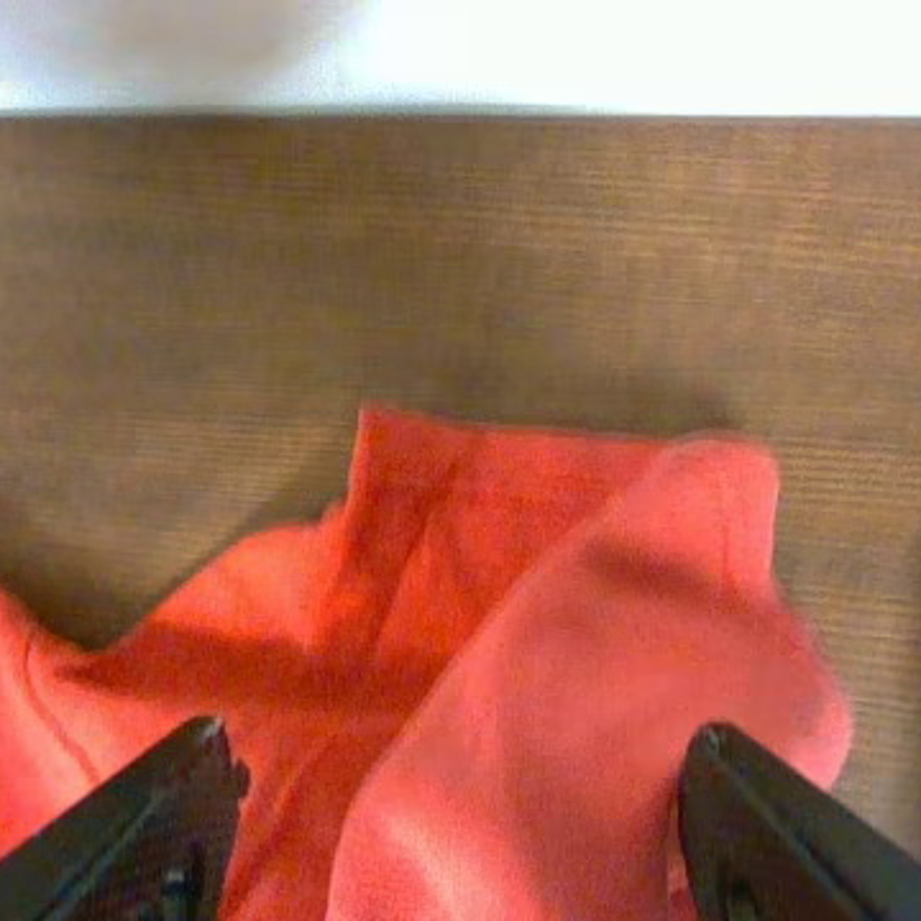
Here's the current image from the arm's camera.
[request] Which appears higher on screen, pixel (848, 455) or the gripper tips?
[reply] pixel (848, 455)
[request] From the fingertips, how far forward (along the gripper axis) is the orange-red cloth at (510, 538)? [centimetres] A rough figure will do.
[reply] approximately 10 centimetres
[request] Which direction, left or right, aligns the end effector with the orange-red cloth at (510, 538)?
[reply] right
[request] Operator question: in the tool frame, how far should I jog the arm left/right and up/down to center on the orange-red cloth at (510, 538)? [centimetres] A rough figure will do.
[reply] right 1 centimetre; down 3 centimetres
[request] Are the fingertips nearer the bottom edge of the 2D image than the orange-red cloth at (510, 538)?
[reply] yes
